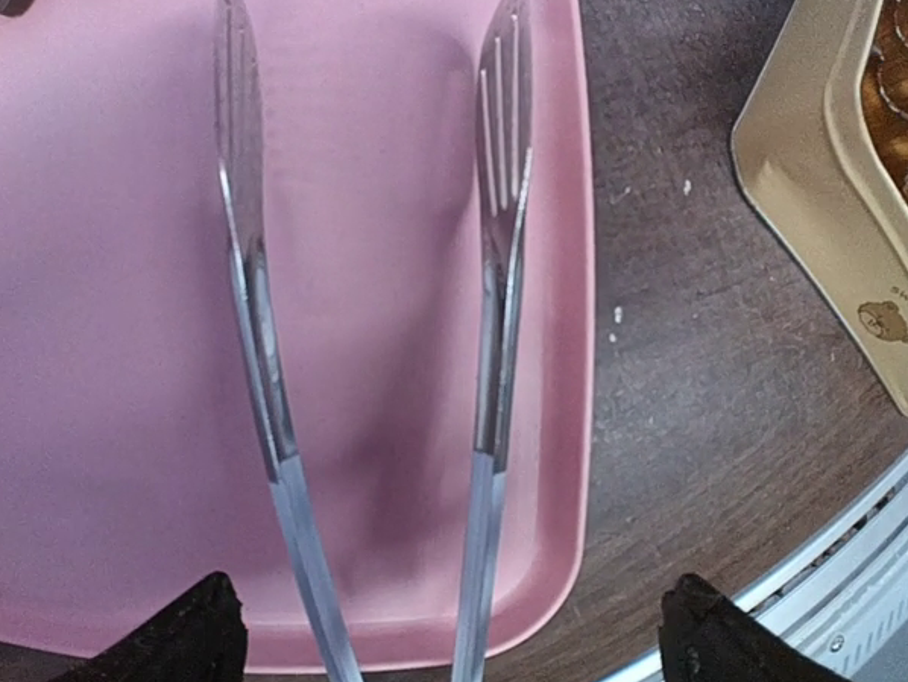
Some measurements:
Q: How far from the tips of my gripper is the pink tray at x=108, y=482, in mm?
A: 100 mm.
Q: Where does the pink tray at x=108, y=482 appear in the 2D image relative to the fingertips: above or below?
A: Above.
